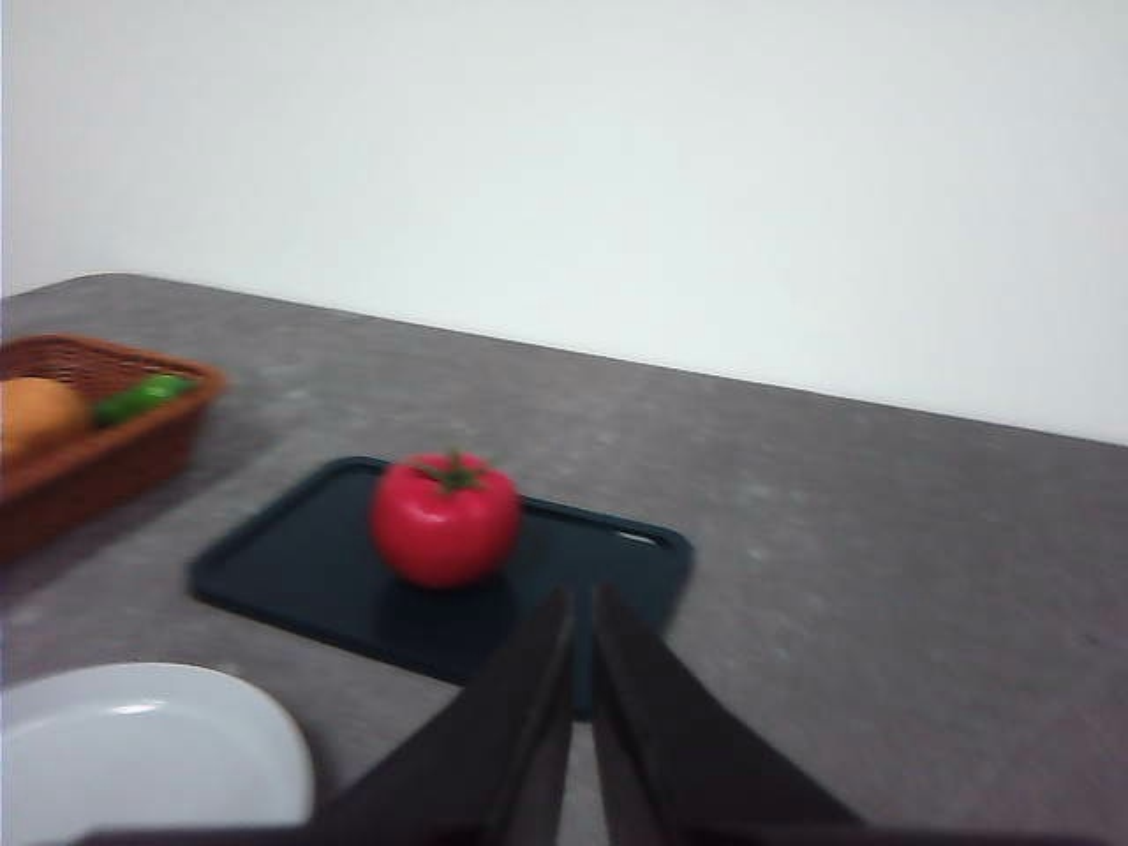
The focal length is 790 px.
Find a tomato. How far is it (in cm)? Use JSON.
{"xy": [443, 517], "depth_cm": 42.1}
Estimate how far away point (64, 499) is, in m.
0.472
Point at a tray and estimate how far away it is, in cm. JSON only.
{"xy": [284, 566], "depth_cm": 46.7}
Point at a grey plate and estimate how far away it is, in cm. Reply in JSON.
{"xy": [143, 758], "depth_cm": 34.1}
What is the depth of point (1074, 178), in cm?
60.3
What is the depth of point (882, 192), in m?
0.650
